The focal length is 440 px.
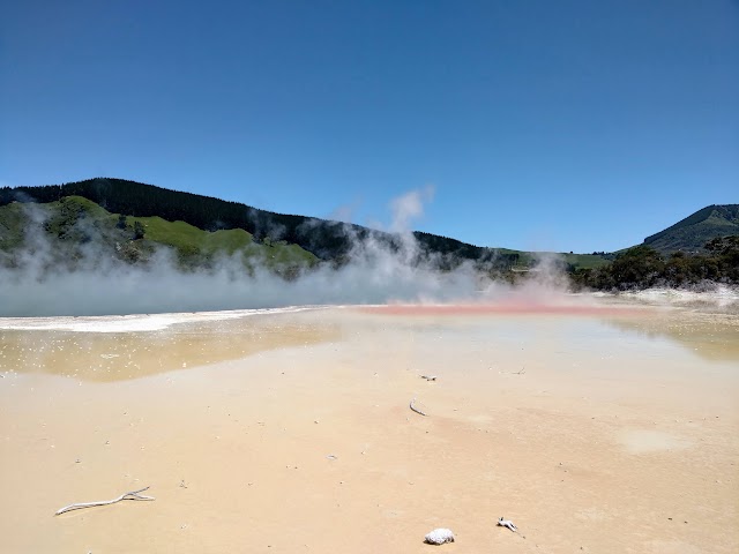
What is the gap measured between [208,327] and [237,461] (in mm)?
19879

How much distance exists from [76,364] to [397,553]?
44.5 feet

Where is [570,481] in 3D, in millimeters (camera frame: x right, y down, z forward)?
(2758, 2806, 6047)

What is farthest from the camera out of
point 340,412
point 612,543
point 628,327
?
point 628,327

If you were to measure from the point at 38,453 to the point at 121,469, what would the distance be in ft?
5.62

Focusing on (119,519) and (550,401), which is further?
(550,401)

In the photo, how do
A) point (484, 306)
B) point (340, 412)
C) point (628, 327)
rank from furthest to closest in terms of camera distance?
1. point (484, 306)
2. point (628, 327)
3. point (340, 412)

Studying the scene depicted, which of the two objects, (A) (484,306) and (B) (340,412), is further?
(A) (484,306)

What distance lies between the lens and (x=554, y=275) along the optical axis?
76.6m

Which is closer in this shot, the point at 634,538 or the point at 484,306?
the point at 634,538

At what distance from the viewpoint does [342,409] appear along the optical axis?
9.28m

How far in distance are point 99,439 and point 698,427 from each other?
10646mm

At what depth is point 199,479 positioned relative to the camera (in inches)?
239

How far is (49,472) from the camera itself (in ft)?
20.5

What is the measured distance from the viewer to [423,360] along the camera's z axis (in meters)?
14.8

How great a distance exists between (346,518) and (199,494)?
6.56 ft

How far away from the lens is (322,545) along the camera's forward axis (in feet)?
15.3

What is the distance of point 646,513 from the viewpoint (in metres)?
5.27

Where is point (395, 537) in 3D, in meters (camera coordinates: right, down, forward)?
(0.28, 2.83, 4.80)

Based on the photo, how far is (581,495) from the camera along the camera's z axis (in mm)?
5672

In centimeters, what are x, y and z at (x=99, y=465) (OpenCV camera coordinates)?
(-395, 276, 647)

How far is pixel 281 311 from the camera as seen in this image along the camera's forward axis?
127 ft

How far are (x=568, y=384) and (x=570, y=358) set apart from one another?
13.9ft
